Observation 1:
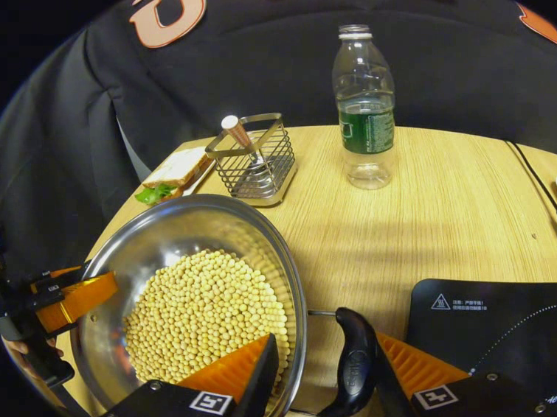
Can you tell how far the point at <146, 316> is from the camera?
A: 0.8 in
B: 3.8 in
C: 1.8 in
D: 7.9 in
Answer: D
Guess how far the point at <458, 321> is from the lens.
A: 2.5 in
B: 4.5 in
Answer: B
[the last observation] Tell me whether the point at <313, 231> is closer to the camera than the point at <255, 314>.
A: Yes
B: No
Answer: B
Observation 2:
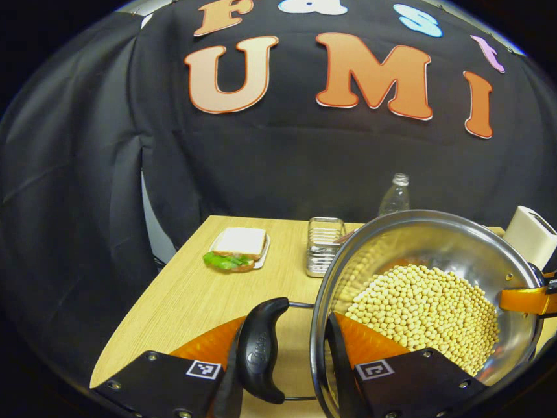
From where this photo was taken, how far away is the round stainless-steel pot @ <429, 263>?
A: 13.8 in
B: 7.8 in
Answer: B
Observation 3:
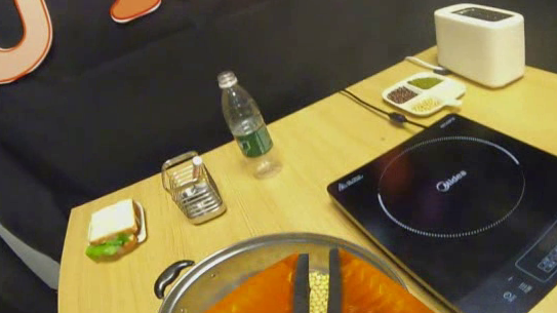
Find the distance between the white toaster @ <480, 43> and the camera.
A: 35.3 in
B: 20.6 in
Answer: B
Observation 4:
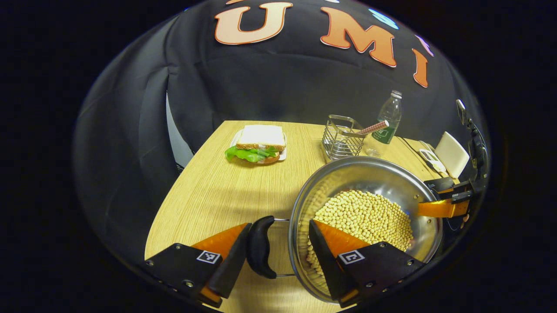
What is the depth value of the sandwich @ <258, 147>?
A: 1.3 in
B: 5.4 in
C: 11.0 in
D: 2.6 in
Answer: C
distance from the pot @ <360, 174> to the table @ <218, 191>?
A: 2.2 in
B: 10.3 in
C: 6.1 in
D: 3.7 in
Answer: B
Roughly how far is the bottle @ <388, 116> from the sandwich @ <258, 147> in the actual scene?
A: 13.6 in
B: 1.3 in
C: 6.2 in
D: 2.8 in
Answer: A
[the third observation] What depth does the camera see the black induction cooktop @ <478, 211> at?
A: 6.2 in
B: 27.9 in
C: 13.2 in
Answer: C
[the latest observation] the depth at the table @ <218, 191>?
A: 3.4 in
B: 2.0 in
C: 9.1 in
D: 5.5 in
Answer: C
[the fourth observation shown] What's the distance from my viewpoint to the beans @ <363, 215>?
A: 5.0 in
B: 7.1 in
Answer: B
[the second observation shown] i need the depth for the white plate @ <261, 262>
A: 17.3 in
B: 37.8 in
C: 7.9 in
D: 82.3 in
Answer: A
